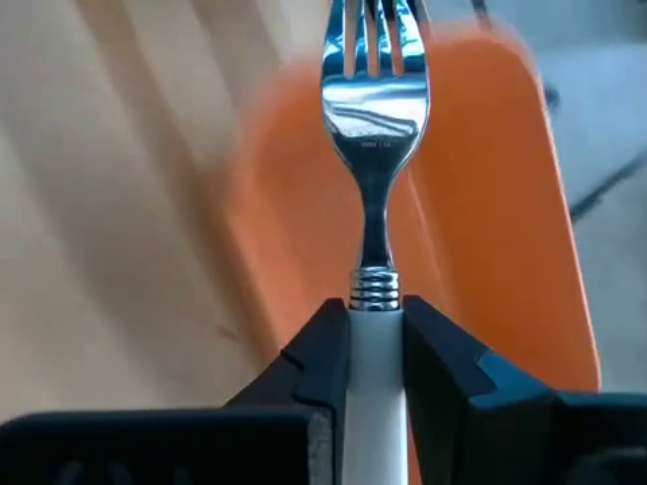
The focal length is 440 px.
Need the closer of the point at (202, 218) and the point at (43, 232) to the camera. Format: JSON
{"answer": "point at (43, 232)"}
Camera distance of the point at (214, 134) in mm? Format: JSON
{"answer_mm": 195}
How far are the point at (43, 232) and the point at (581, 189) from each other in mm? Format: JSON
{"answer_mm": 2204}
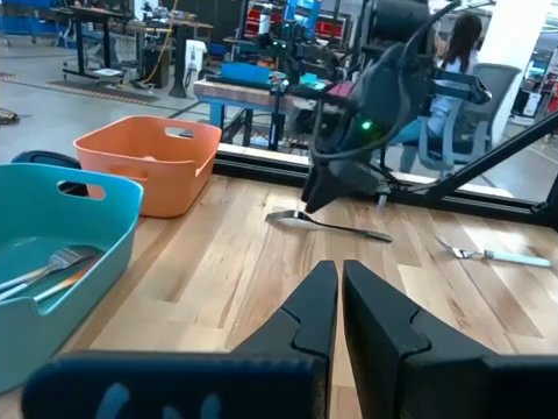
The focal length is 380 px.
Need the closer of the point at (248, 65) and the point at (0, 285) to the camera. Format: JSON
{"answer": "point at (0, 285)"}
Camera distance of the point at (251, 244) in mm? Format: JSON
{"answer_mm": 451}
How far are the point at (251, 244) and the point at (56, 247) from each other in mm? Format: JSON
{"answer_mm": 199}
